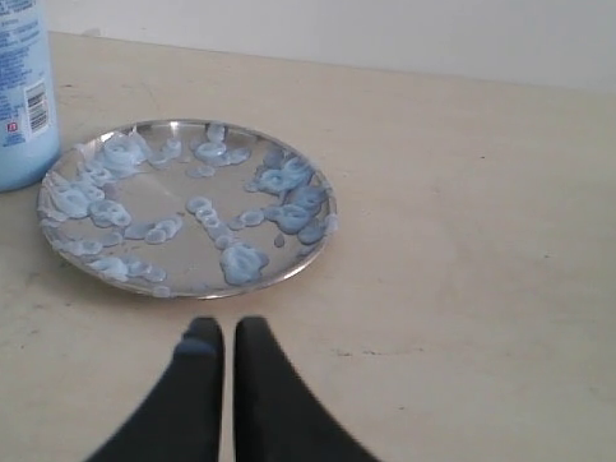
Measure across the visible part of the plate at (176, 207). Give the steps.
Real size ≈ 19.9 cm
Edges: (37, 209), (336, 209)
Size in the image = 336 − 37 = 299 px
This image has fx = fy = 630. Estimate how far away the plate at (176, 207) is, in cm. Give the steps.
Distance from the camera = focal length × real size ÷ size in the image = 630 × 19.9 ÷ 299 = 41.9 cm
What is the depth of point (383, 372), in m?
0.334
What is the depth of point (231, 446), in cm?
10.4
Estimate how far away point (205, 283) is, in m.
0.377
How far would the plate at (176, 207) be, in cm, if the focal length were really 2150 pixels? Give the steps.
Distance from the camera = focal length × real size ÷ size in the image = 2150 × 19.9 ÷ 299 = 143.1 cm
